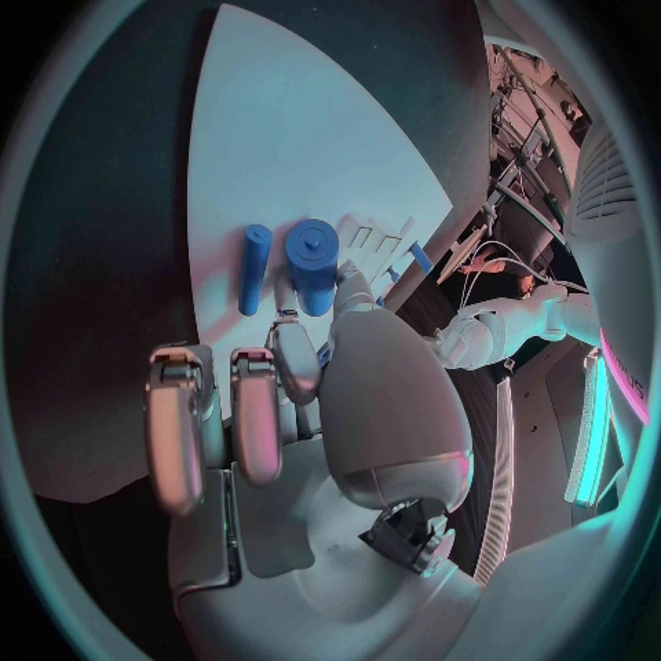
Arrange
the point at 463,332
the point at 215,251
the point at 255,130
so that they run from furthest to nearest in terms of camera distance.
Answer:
the point at 463,332 > the point at 215,251 > the point at 255,130

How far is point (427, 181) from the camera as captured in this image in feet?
0.529

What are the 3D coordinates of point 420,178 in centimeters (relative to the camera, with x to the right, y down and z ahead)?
(9.7, -12.4, 15.0)

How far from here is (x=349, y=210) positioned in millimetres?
127

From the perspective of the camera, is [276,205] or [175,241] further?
[276,205]

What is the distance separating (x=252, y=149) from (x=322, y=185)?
48 mm

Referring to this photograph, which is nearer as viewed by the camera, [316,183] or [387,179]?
[316,183]

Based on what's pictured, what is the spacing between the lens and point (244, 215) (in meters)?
0.082

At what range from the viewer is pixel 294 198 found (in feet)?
0.307

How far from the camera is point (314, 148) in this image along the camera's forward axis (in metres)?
0.077

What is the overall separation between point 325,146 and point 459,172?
0.254m

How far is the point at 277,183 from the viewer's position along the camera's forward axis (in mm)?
81

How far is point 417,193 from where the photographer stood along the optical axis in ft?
0.550

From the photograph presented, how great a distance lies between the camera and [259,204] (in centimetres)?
8.3

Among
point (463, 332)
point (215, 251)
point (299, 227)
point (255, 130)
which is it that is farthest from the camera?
point (463, 332)

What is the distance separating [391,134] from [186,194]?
12.5 centimetres

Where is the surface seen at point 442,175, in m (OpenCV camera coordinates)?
(0.147, -0.155, 0.173)

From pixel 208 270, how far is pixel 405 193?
0.178 m

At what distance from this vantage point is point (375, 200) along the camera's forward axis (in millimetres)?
137

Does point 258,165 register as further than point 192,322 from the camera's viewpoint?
No

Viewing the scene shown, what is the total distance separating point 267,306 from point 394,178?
0.453 ft

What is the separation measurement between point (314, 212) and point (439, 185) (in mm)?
196

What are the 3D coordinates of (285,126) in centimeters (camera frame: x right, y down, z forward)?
(-1.7, -7.2, 6.1)
